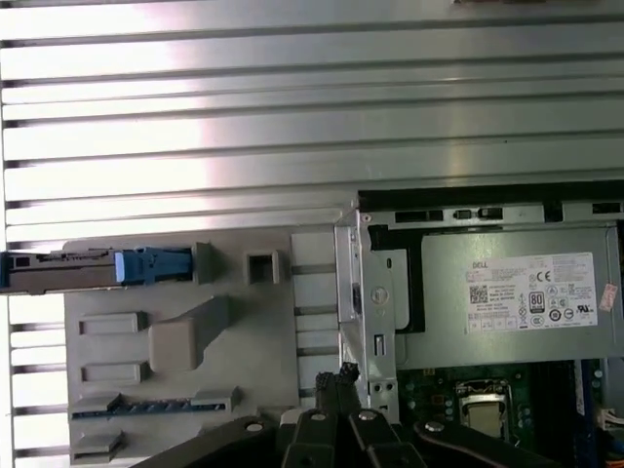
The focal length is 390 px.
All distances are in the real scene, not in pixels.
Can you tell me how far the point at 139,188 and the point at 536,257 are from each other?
339 millimetres

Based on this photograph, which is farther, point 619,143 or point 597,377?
point 619,143

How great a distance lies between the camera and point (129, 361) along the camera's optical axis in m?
0.360

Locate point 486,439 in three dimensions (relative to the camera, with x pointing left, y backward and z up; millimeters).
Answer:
(-46, -99, -52)

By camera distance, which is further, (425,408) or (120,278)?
(425,408)

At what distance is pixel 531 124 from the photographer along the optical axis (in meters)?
0.383

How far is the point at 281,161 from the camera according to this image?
37.8 centimetres

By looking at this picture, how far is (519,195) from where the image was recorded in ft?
0.692

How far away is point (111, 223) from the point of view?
373 mm

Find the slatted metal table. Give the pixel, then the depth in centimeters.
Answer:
(293, 88), 37.9 centimeters

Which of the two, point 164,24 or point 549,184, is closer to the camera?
point 549,184

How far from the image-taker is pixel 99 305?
362 millimetres

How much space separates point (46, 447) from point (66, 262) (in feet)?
0.855

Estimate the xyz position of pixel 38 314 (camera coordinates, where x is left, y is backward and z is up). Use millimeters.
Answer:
(263, -369, -72)

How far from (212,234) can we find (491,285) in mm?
251

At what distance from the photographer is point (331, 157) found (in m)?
0.379

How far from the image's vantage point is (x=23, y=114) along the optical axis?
37.5 centimetres

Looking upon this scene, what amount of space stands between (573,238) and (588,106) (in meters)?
0.244
